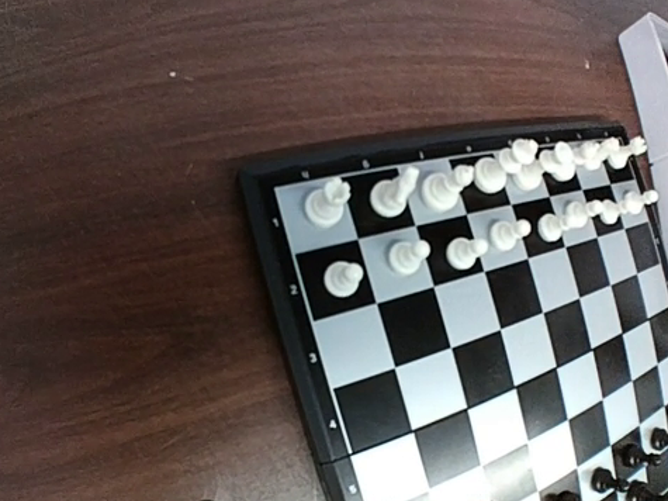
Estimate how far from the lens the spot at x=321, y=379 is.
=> Estimated at 20.6 centimeters.
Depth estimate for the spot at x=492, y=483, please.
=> Looks like 21.6 centimeters.
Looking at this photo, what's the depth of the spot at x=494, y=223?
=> I'd say 24.6 centimeters.
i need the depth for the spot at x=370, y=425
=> 20.7 centimeters from the camera.
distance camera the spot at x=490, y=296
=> Approximately 23.7 centimeters.
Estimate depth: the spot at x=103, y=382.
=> Roughly 19.5 centimeters.
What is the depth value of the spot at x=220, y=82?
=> I'd estimate 24.1 centimeters.
